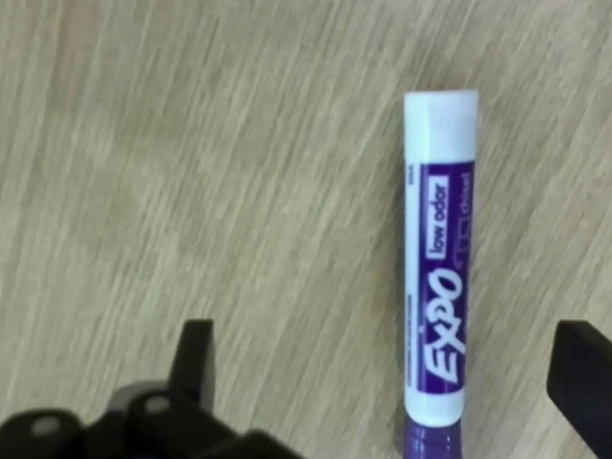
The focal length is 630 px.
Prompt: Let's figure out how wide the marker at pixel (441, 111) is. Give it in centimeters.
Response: I'd say 1.7 cm.

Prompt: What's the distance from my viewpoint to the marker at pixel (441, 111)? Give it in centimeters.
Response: Around 15.3 cm.

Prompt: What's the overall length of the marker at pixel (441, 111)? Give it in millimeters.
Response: Roughly 92 mm.

